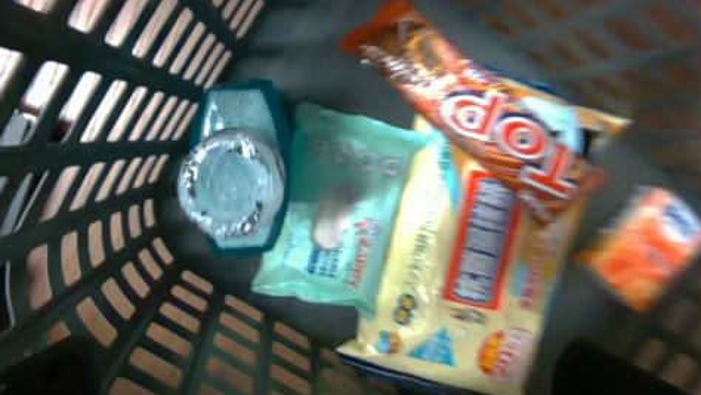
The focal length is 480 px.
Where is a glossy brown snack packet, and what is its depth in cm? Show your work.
Pixel: (534, 136)
Edges: (390, 0), (596, 183)
Span in pixels = sqrt((596 - 390)^2 + (183 - 0)^2) = 276 px
Physical span ≈ 16.3 cm
Depth = focal length * physical span / span in pixels = 480 * 16.3 / 276 = 28.3 cm
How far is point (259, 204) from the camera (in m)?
0.147
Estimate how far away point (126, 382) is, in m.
0.189
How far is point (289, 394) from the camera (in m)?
0.248
